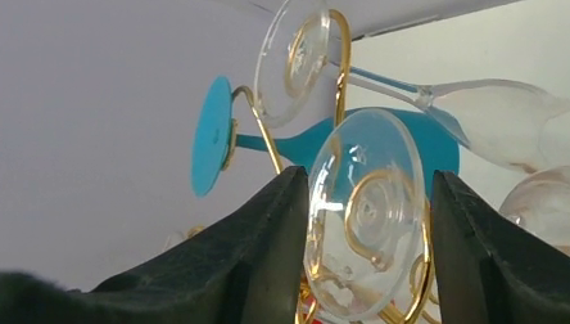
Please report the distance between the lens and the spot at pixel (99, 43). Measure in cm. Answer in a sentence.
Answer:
The spot at pixel (99, 43) is at a depth of 74.5 centimetres.
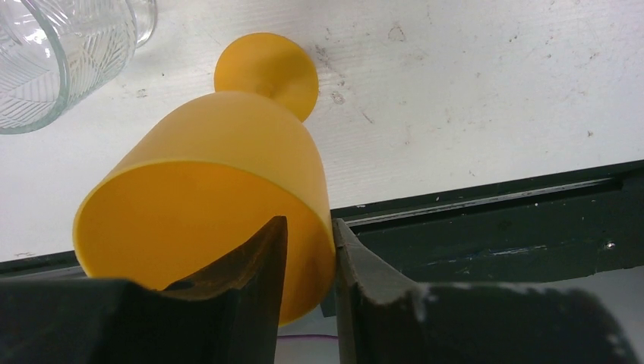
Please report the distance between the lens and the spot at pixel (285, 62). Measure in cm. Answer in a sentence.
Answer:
The spot at pixel (285, 62) is at a depth of 22.8 centimetres.
